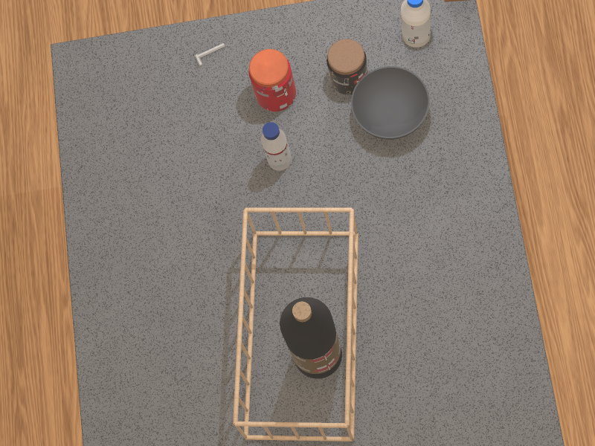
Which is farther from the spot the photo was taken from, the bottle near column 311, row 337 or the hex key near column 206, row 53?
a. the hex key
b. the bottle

a.

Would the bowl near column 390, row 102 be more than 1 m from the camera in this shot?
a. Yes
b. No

a.

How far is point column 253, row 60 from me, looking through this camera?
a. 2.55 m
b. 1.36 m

a.

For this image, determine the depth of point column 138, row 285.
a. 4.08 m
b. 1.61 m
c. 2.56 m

c.

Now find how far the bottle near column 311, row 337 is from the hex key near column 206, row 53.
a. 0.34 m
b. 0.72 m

b.

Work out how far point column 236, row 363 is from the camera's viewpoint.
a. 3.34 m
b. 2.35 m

b.

